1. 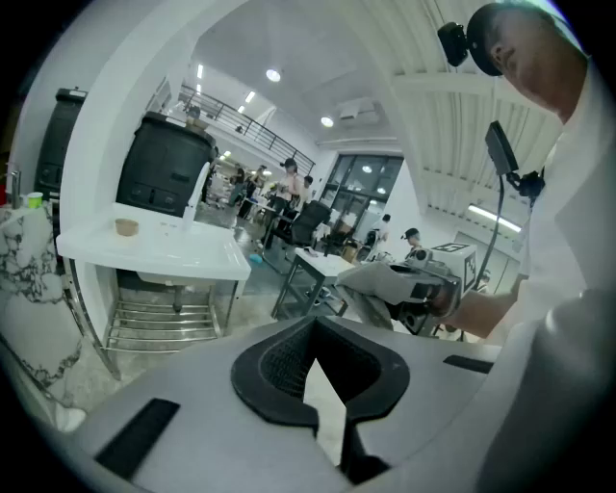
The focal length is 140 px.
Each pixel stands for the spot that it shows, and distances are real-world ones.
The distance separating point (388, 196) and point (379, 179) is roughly 0.80 metres.
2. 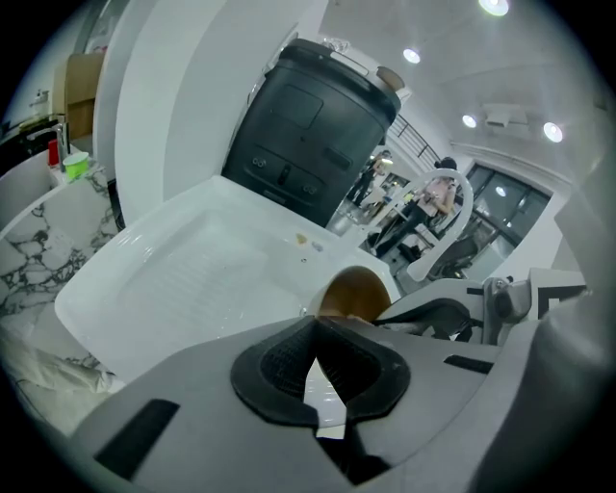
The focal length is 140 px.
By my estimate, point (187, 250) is 0.24 metres from the camera.
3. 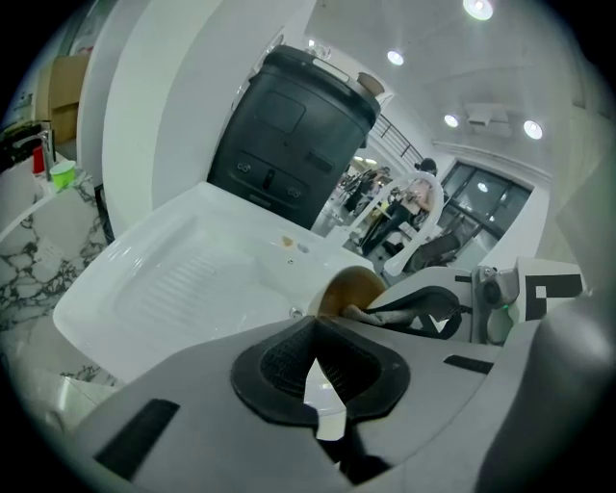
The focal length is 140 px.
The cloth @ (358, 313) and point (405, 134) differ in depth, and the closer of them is the cloth @ (358, 313).
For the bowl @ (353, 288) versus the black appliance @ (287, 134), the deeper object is the black appliance.
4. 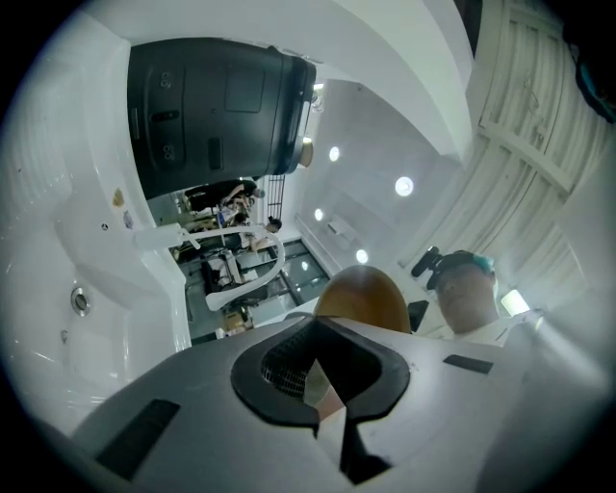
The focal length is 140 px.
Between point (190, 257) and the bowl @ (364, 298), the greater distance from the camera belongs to point (190, 257).
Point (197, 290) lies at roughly 1.58 metres from the camera.
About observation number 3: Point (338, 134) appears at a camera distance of 0.47 metres.
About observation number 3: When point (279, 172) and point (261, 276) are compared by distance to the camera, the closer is point (261, 276).
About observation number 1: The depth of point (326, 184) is 6.31 metres.
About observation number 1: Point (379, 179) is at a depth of 4.66 metres.
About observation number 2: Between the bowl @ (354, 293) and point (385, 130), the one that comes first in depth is the bowl @ (354, 293).
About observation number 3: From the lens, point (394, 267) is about 0.22 metres away.
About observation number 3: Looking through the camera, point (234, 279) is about 0.31 metres away.
